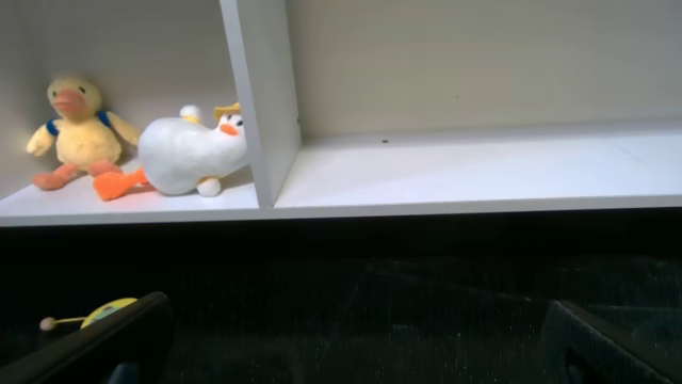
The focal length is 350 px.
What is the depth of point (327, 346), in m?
0.290
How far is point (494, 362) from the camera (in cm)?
26.6
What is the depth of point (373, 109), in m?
0.472
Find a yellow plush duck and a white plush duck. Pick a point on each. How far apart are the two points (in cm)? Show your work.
Yellow plush duck: at (88, 145), depth ~ 40.8 cm
White plush duck: at (190, 154), depth ~ 32.9 cm
Offset across the image ~ 15.6 cm
Depth offset = 40.8 - 32.9 = 7.9 cm
Distance = sqrt(offset across the image**2 + depth offset**2) = sqrt(15.6**2 + 7.9**2) = 17.5 cm
